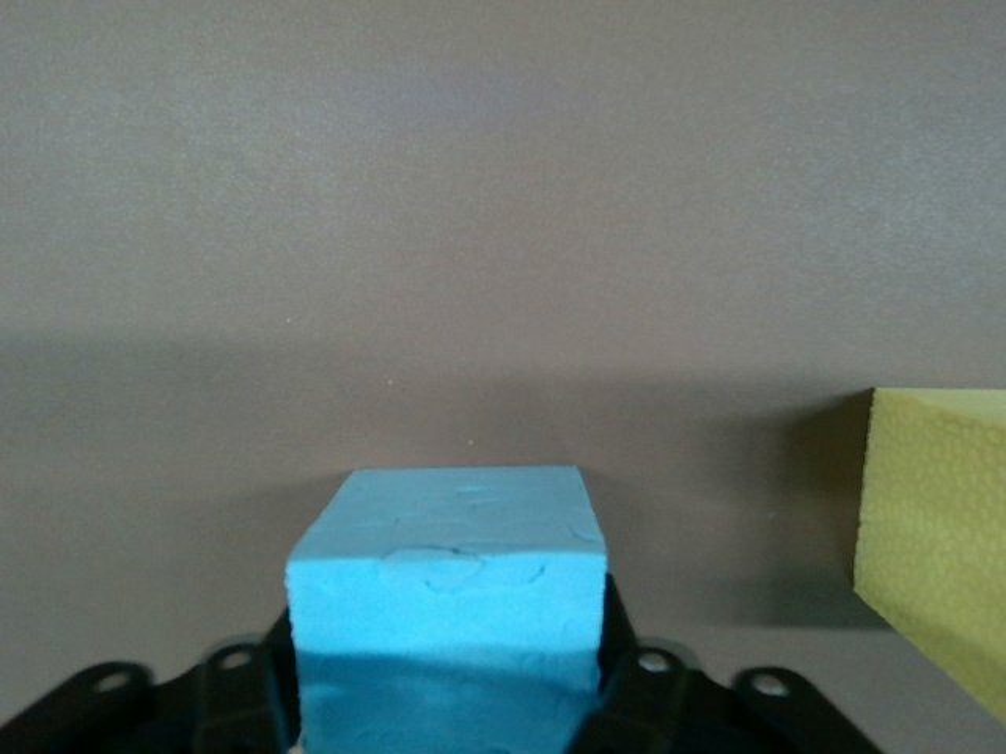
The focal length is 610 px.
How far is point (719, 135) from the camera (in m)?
0.152
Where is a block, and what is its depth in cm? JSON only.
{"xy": [445, 588], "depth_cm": 11.7}
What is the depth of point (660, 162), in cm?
15.3
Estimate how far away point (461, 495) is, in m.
0.147
